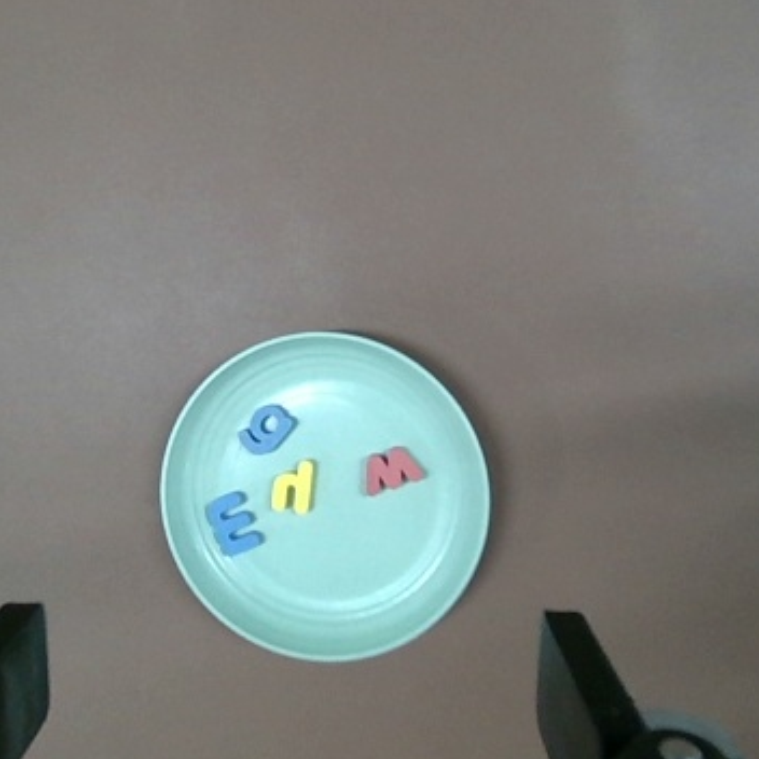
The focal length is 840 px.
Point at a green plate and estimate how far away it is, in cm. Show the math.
Pixel: (343, 594)
Opposite edges: (160, 497), (490, 497)
Apparent size = 490 - 160 = 330 px
True size ≈ 20.1 cm
Distance = focal length · true size / apparent size = 840 · 20.1 / 330 = 51.2 cm
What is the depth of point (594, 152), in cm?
50.6
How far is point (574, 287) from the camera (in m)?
0.510
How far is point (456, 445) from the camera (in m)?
0.506
